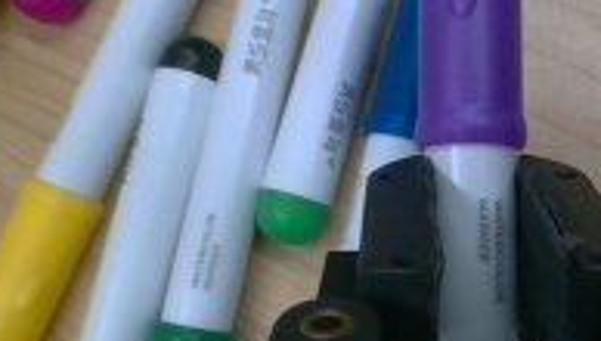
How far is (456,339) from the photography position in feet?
0.288

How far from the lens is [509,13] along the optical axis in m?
0.096

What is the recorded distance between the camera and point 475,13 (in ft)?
0.308

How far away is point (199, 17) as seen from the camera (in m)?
0.168

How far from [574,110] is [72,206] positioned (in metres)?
0.110

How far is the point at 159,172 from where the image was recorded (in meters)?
0.149

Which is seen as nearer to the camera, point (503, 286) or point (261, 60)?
point (503, 286)

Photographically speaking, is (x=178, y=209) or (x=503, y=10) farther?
(x=178, y=209)

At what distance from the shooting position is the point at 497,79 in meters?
0.092

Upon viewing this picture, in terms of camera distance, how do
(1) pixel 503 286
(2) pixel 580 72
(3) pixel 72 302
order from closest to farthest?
(1) pixel 503 286 → (2) pixel 580 72 → (3) pixel 72 302

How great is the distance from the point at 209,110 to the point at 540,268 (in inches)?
3.54

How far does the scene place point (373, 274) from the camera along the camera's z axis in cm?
7.3

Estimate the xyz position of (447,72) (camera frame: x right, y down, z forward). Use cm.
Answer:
(2.1, -1.4, 9.4)

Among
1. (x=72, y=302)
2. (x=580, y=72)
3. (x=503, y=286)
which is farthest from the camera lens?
(x=72, y=302)

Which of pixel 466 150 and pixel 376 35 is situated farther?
pixel 376 35

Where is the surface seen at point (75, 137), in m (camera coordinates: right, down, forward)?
(-0.047, -0.007, 0.155)

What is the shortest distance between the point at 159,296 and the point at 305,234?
0.108 feet

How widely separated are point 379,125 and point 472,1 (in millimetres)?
45

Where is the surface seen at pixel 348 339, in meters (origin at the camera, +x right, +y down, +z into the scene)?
(0.005, 0.017, 0.067)

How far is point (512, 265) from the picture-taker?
0.090m

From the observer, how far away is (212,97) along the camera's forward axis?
0.497 feet

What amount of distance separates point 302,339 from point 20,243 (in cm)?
10.2
